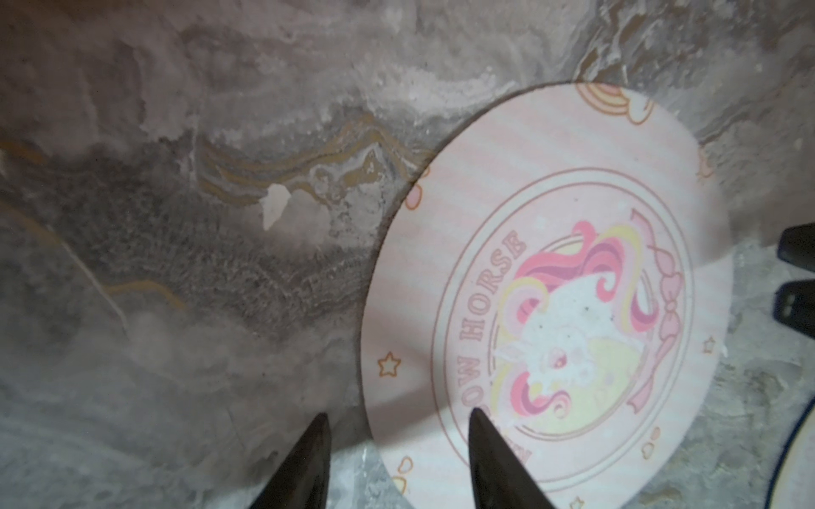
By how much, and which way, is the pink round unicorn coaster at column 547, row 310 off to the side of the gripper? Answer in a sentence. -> The arm's lateral step to align the jaws with the pink round unicorn coaster at column 547, row 310 is 0.057 m right.
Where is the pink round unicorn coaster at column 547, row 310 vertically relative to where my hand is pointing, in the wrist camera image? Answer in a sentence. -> On the wrist cam picture, the pink round unicorn coaster at column 547, row 310 is away from where the fingers aim, vertically, by 0.021 m up.
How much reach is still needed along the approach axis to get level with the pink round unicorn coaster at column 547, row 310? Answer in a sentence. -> Along where the gripper points, the separation between its tips and the pink round unicorn coaster at column 547, row 310 is 0.028 m.
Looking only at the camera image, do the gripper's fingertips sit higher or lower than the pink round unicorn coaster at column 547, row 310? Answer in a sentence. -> In the camera image, the gripper's fingertips appear lower than the pink round unicorn coaster at column 547, row 310.
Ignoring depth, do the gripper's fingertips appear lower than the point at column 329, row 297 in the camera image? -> Yes.
